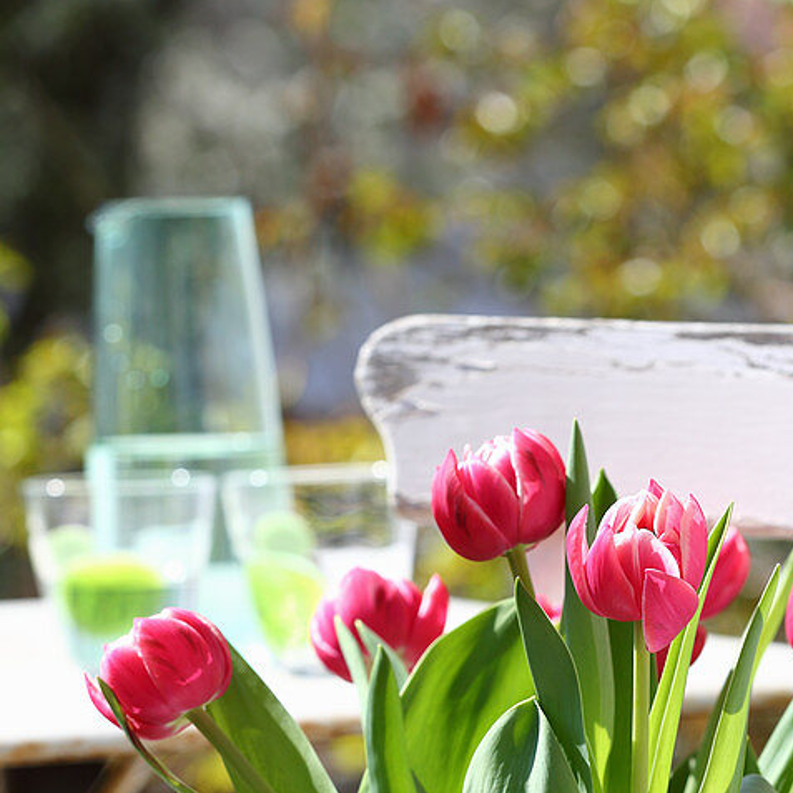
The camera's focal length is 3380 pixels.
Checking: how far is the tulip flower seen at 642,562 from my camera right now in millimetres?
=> Around 1136 mm
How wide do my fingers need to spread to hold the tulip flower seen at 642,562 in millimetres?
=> Around 46 mm
